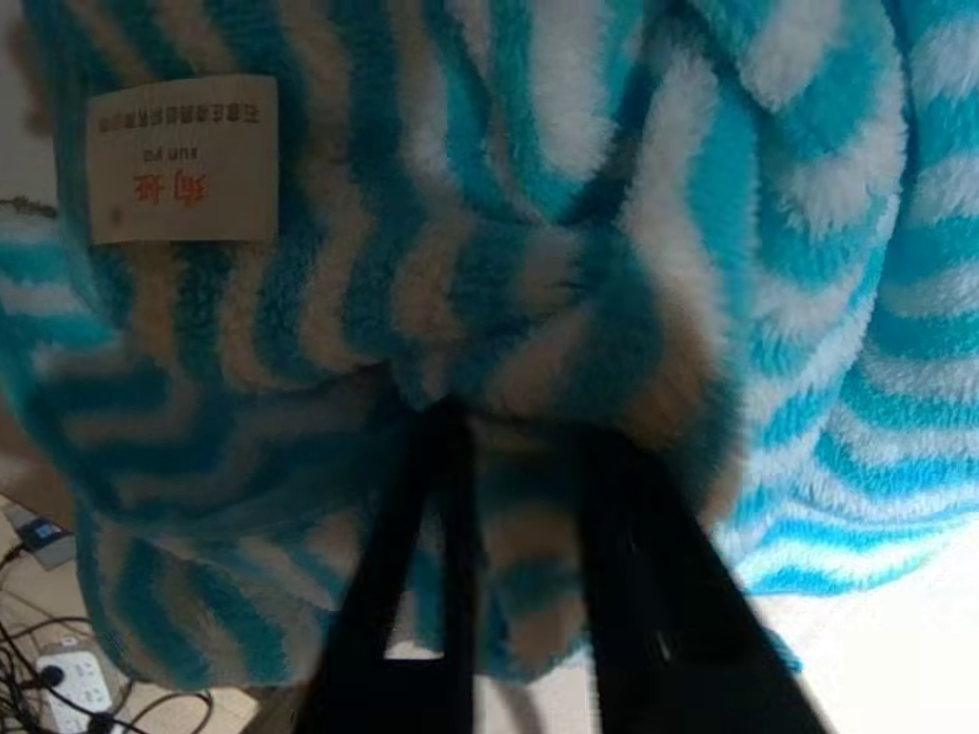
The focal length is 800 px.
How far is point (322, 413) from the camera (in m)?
0.15
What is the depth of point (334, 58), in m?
0.14
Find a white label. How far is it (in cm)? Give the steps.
Location: (181, 133)
Edges: (180, 80), (183, 238)
Apparent span = √((183 - 180)² + (238 - 80)²) = 158 px
Actual span ≈ 2.8 cm
Depth = focal length · actual span / apparent span = 800 · 2.8 / 158 = 14.2 cm
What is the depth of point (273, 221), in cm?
14.5
